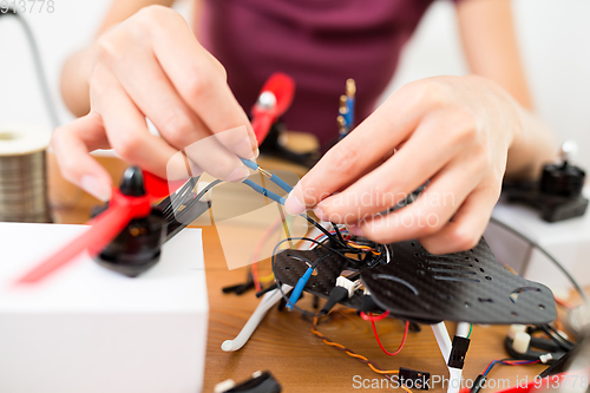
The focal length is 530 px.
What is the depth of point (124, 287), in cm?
19.5
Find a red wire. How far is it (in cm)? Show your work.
Location: (381, 345)
Edge pixels: (361, 315), (402, 347)
Size in pixels = √((402 − 361)² + (347 − 315)²) = 52 px
Real size ≈ 2.5 cm
Distance from the camera = focal length × real size ÷ size in pixels = 530 × 2.5 ÷ 52 = 25.5 cm
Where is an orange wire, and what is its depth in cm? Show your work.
Location: (354, 354)
Edge pixels: (312, 328), (411, 391)
Size in pixels = √((411 − 312)² + (391 − 328)²) = 117 px
Real size ≈ 5.5 cm
Distance from the camera = focal length × real size ÷ size in pixels = 530 × 5.5 ÷ 117 = 24.9 cm
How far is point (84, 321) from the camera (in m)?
0.186
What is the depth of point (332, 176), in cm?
21.5
